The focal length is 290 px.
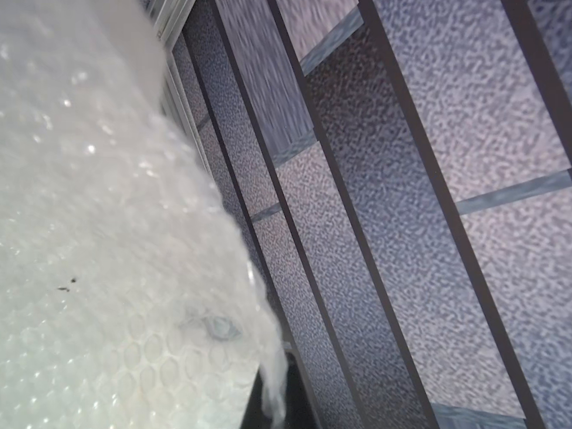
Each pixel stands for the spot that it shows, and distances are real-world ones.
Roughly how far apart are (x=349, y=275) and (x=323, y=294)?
0.053 metres

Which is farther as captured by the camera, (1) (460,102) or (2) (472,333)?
(2) (472,333)

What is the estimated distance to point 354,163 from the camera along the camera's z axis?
31.2cm

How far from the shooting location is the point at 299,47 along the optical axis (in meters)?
0.322

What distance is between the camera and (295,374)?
0.284 ft

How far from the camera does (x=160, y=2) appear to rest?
427mm

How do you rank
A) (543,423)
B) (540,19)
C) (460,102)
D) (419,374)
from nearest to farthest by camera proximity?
(540,19)
(460,102)
(543,423)
(419,374)

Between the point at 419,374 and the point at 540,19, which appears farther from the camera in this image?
the point at 419,374

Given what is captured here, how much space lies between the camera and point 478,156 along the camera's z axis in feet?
0.785

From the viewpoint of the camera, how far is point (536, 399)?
258 mm

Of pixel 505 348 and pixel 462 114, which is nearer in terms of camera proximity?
pixel 462 114

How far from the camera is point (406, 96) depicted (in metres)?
0.262

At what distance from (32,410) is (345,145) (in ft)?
0.980

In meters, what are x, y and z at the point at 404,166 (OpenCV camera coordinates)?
(0.111, -0.043, 0.279)

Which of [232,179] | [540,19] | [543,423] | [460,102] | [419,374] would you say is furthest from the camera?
[232,179]

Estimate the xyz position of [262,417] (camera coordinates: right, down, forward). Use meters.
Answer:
(-0.006, 0.045, 0.071)

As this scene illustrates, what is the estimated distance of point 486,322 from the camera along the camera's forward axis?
0.880ft

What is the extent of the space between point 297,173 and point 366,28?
16.1 cm

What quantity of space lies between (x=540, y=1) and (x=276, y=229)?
1.066 feet

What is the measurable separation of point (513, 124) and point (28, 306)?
1.048 ft

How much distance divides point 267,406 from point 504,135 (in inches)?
9.78

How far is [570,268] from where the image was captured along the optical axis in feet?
0.726

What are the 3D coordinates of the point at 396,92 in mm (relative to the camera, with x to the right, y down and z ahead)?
(100, -104, 268)
